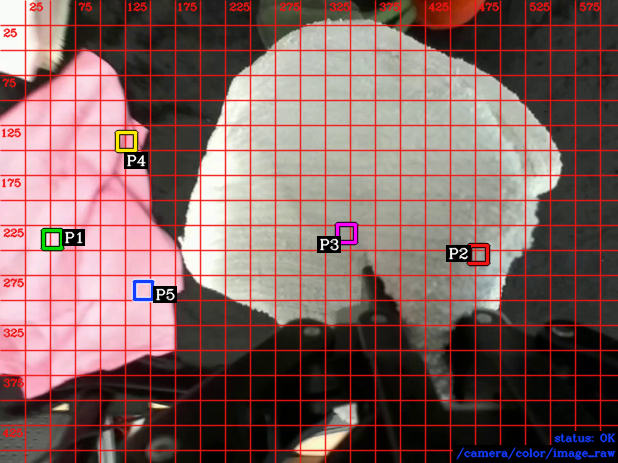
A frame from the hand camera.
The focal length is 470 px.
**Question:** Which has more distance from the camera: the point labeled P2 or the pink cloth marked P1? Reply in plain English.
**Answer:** Seen from the camera, of the pink cloth marked P1 and the point labeled P2 the further one is the pink cloth marked P1.

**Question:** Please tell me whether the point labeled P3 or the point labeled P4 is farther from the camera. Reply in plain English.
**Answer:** In this photo, of the point labeled P3 and the point labeled P4, the more distant one is the point labeled P4.

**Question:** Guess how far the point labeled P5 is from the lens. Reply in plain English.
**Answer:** The distance between the camera and the point labeled P5 comes out to 43.3 cm.

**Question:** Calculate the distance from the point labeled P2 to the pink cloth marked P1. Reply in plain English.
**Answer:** Measured in 3D, the distance from the point labeled P2 to the pink cloth marked P1 is 32.7 cm.

